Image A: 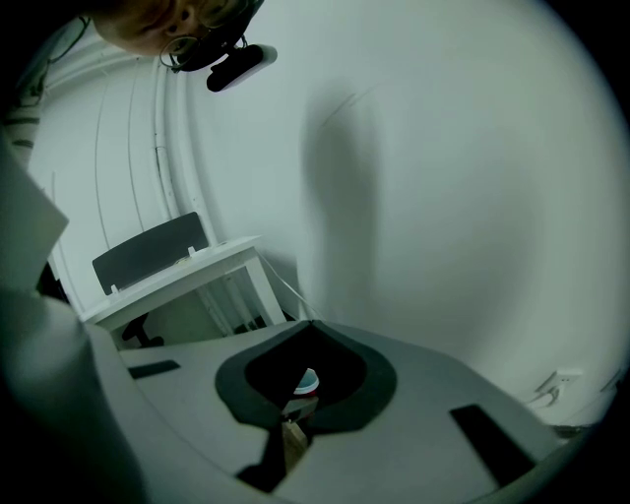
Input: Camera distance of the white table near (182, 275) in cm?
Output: 33.1
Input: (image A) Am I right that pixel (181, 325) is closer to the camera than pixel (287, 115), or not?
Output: No.
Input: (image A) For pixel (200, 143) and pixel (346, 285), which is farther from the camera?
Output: pixel (200, 143)
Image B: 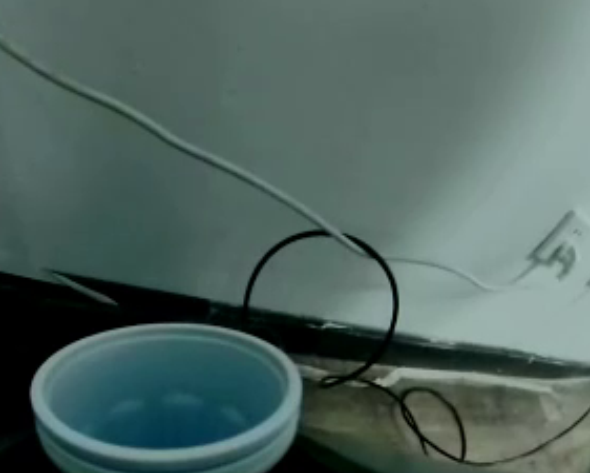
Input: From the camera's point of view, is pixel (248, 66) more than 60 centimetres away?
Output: No.
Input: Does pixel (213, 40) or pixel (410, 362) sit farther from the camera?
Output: pixel (410, 362)
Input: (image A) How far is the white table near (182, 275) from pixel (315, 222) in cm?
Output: 41.1
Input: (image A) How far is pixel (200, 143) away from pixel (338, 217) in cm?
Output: 126.1
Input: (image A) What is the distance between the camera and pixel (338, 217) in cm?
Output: 37.3
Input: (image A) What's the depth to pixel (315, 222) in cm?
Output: 44.8
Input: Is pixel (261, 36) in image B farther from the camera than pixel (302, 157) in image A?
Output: No.
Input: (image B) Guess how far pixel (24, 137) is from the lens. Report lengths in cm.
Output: 22.7
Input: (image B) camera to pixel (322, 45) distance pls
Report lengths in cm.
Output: 25.6
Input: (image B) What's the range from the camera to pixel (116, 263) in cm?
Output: 35.5
